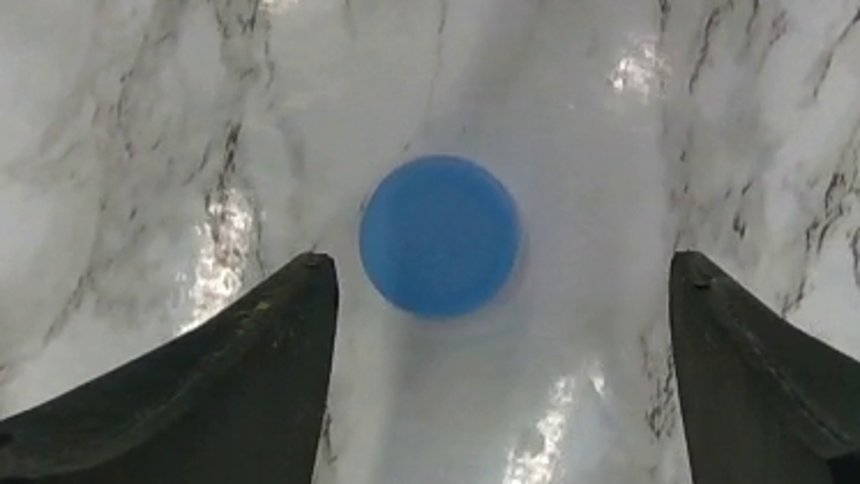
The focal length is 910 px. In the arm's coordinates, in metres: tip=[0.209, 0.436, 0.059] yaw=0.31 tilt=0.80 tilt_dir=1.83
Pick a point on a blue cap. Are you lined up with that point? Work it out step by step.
Blue cap: pixel (441, 222)
Spot straight below the gripper: (495, 238)
Error right in the picture ≈ -0.011 m
Error up in the picture ≈ 0.004 m
Picture right, in the arm's axes = (cos(yaw), sin(yaw)) = (cos(0.31), sin(0.31)) = (0.952, 0.305)
Picture up, in the arm's axes = (-sin(yaw), cos(yaw)) = (-0.305, 0.952)
Move = error right × picture right + error up × picture up = -0.011 × (0.952, 0.305) + 0.004 × (-0.305, 0.952) = (-0.012, 0.000) m
Goal = tip + move = (0.209, 0.436) + (-0.012, 0.000) = (0.197, 0.436) m
Distance to move = √((-0.012)² + 0.000²) = 0.012 m
Lined up (within 0.02 m)? 0.012 < 0.02, so yes
